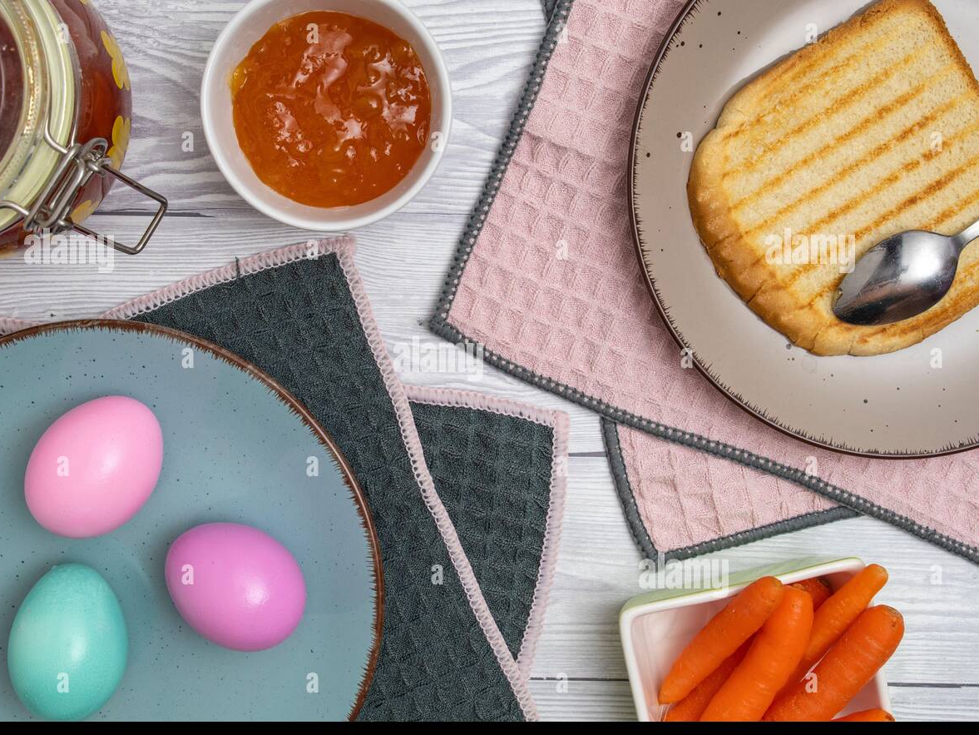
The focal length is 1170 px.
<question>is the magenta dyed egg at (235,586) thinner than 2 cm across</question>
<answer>no</answer>
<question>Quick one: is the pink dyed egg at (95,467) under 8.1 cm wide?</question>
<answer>yes</answer>
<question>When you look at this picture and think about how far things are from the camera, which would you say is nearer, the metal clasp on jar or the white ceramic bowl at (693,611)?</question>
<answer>the metal clasp on jar</answer>
